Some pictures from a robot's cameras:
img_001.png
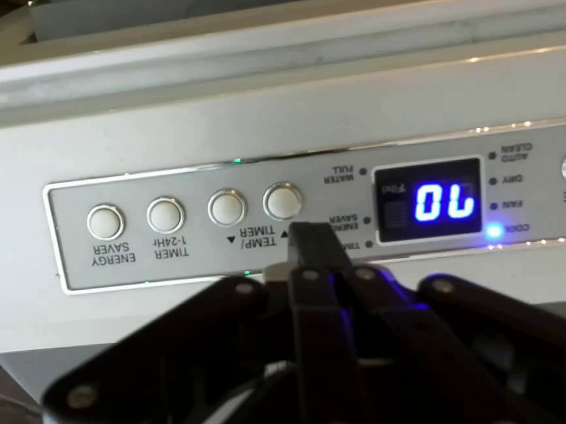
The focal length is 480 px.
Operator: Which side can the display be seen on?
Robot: right
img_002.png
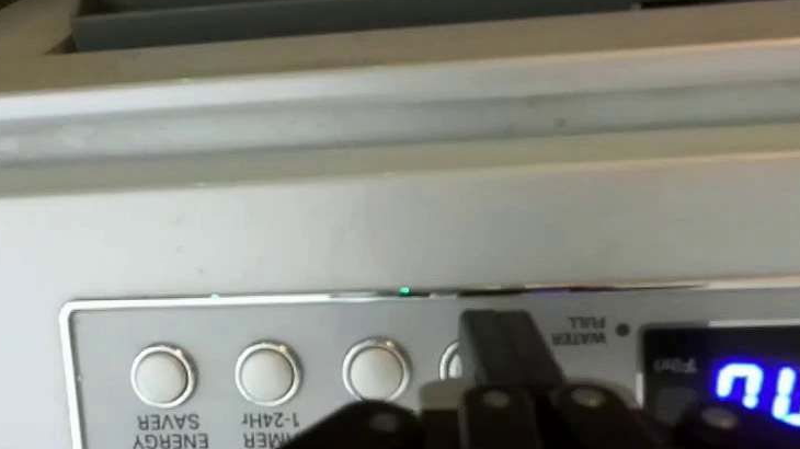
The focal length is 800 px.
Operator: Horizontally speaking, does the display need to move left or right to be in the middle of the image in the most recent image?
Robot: left
